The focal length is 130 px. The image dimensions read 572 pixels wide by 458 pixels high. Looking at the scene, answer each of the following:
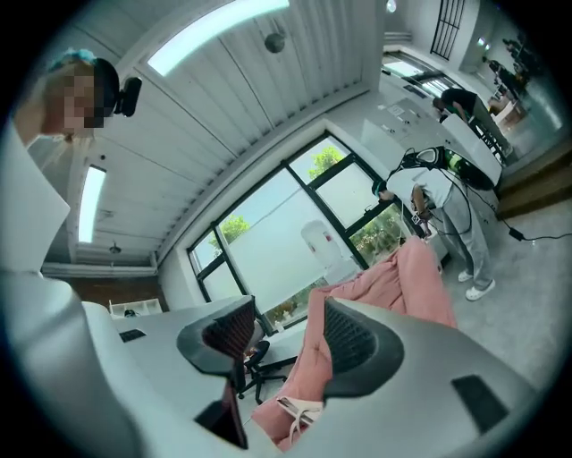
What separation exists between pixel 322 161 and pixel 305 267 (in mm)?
1732

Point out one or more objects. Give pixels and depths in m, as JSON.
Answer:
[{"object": "seat", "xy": [394, 287], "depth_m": 0.407}]

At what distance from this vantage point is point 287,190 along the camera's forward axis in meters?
2.18

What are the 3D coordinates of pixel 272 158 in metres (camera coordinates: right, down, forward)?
(-0.253, -1.180, 2.035)

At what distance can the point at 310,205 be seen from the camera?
6.653 ft

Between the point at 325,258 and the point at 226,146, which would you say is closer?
the point at 325,258

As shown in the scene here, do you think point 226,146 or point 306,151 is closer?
point 226,146

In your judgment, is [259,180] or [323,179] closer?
[323,179]

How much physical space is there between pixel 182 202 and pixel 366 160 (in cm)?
311.4

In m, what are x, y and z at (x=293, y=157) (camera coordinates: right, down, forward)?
(0.104, -1.286, 2.194)

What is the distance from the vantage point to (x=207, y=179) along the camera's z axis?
201.5 cm

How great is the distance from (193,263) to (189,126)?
2531 millimetres

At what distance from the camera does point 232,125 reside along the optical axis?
1516mm

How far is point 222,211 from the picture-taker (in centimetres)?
242.3

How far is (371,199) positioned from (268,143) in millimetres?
1759

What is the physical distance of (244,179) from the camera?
6.846ft

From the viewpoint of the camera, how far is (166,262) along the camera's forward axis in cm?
245.2

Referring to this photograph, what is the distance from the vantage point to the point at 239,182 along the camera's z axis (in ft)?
6.80
